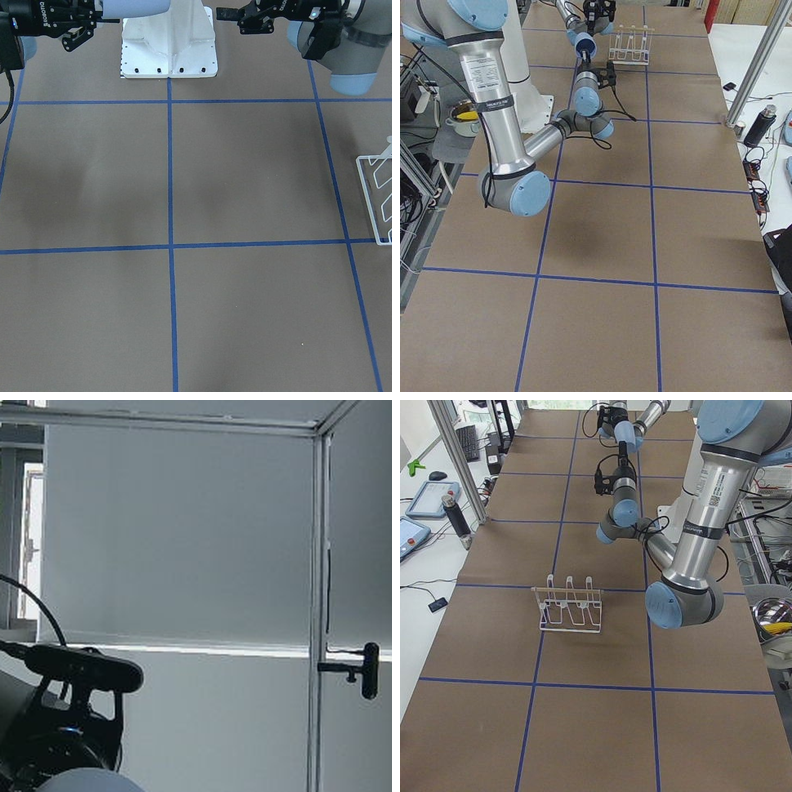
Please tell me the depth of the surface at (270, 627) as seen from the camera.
2.60 m
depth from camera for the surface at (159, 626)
2.54 m
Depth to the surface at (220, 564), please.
2.59 m
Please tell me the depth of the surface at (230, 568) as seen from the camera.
2.59 m
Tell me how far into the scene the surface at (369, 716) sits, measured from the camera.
2.68 m
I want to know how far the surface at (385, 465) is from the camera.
2.81 m
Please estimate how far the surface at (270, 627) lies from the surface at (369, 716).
0.53 m
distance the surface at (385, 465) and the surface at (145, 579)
1.09 m
